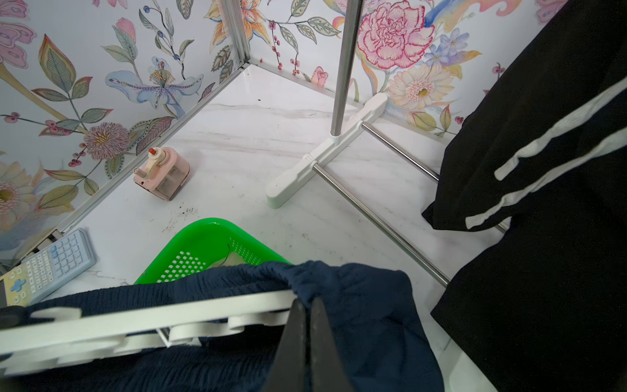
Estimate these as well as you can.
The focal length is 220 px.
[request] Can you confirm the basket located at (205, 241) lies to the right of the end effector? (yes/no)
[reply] no
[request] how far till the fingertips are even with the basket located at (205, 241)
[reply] 22 centimeters
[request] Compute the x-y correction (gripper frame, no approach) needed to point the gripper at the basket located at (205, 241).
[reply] 16 centimeters left, then 14 centimeters down
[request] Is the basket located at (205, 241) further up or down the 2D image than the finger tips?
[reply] up
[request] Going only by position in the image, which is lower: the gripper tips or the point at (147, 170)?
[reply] the gripper tips
